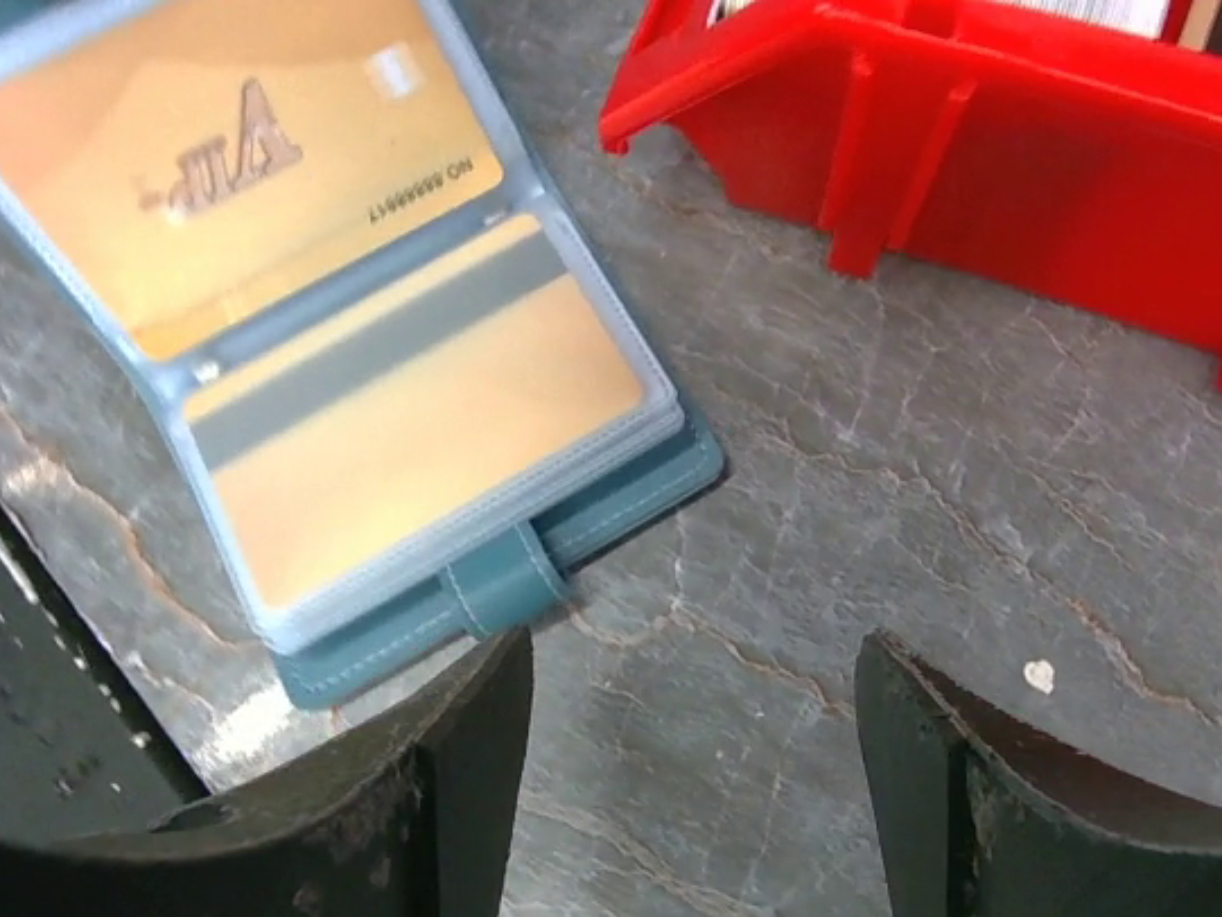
the gold card near (382, 418) length: 85 mm.
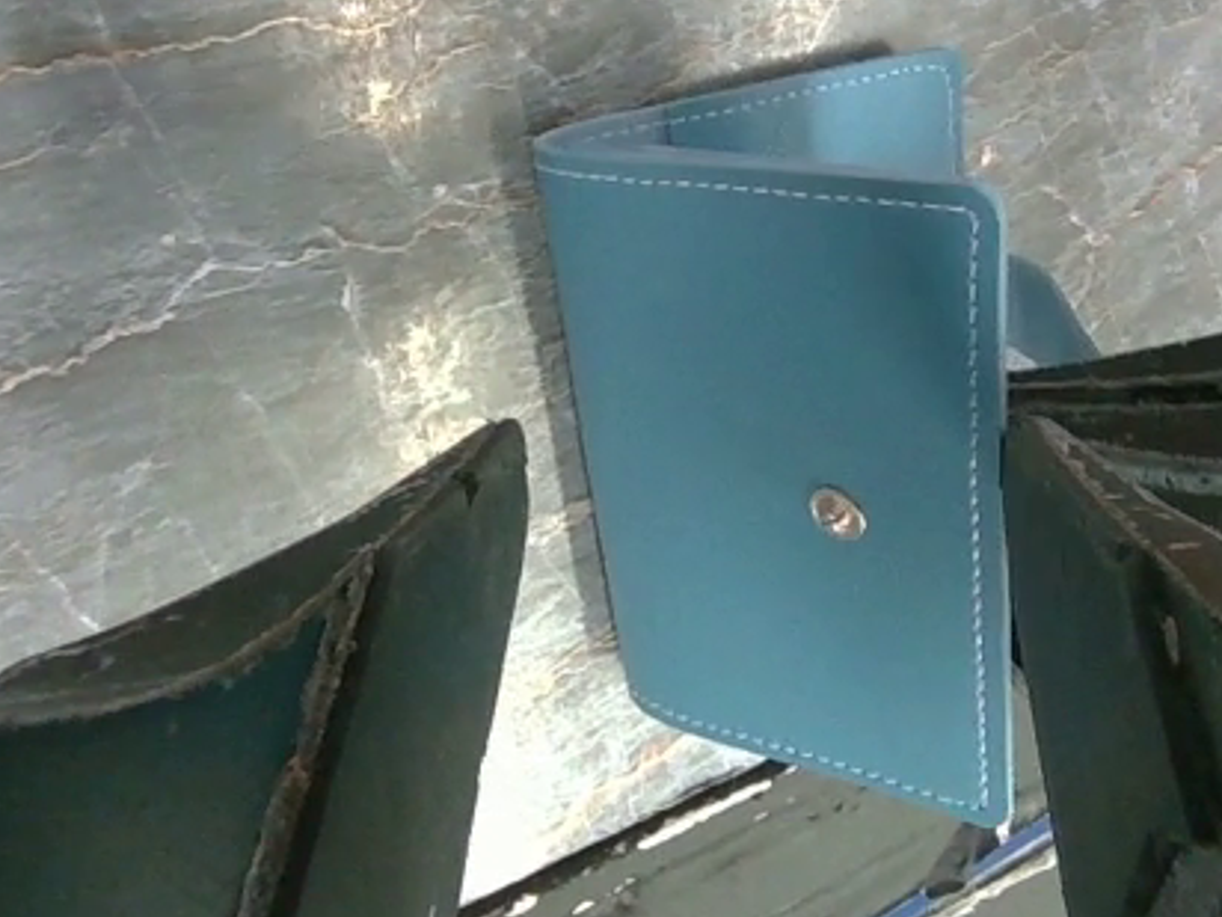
the card holder near (790, 286) length: 117 mm.
